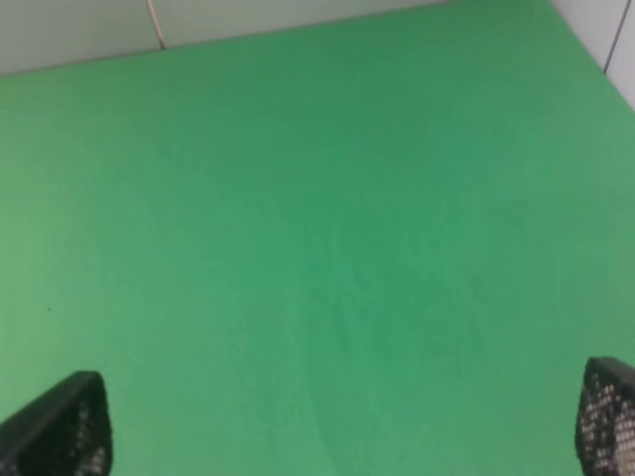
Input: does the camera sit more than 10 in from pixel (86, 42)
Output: yes
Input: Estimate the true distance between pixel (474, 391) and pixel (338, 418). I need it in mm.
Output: ~86 mm
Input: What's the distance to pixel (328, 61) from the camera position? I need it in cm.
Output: ~62 cm
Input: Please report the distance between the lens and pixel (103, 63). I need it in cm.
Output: ~65 cm
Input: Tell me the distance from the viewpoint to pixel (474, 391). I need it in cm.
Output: ~37 cm
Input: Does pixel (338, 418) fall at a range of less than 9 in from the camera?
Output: no
